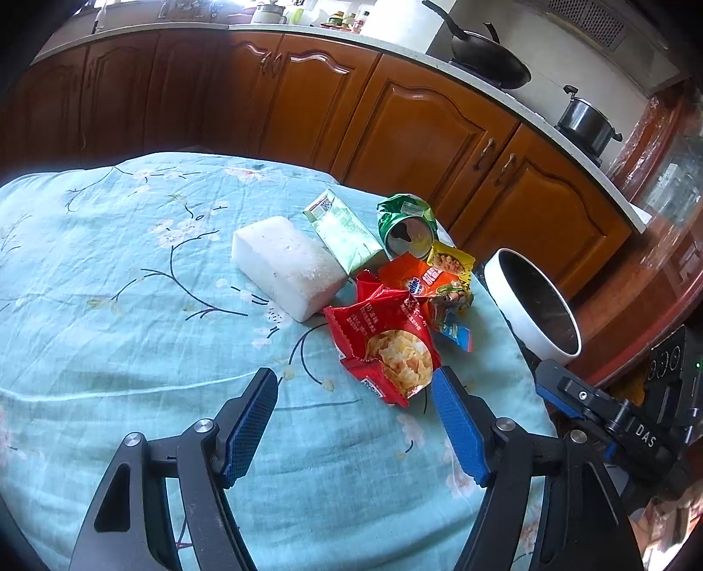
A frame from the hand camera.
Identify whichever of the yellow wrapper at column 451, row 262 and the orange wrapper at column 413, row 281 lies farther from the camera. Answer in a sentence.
When the yellow wrapper at column 451, row 262 and the orange wrapper at column 413, row 281 are compared by camera distance, the farther is the yellow wrapper.
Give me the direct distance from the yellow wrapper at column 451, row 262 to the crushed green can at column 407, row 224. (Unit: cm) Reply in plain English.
Straight-line distance, the yellow wrapper at column 451, row 262 to the crushed green can at column 407, row 224: 6.4 cm.
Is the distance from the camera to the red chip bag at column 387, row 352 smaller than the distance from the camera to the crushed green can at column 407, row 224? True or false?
True.
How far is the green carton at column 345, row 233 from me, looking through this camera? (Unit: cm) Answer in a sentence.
The distance from the camera to the green carton at column 345, row 233 is 22.5 cm.
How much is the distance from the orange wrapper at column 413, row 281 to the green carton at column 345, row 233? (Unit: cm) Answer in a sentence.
The distance separating the orange wrapper at column 413, row 281 and the green carton at column 345, row 233 is roughly 6.9 cm.
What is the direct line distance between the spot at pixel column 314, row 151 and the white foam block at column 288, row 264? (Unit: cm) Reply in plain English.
Straight-line distance, the spot at pixel column 314, row 151 to the white foam block at column 288, row 264: 94.6 cm.
